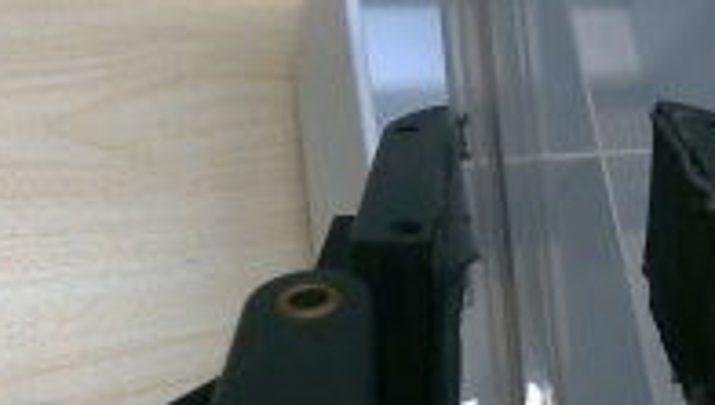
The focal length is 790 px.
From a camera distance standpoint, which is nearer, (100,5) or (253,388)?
(253,388)

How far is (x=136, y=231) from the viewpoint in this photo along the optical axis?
0.205m

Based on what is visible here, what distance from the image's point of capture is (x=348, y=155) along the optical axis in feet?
0.536

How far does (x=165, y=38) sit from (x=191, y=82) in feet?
0.045

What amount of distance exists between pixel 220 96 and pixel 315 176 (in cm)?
3.8

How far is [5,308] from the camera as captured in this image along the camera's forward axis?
194 mm

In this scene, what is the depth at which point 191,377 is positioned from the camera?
20.1 centimetres

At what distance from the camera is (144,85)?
21.3 cm

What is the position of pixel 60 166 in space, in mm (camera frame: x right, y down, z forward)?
(-70, -10, 204)

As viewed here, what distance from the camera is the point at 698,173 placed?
83 mm

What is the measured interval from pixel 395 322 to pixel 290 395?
19 millimetres

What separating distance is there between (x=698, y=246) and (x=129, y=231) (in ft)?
0.503

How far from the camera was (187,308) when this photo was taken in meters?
0.204

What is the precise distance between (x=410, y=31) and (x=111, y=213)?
0.098 metres

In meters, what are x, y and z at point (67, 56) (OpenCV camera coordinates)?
(-0.072, -0.037, 0.210)

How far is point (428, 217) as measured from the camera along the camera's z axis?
0.261ft

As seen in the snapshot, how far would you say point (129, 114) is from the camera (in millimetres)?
210

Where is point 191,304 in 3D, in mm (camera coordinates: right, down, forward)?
(-39, 24, 204)
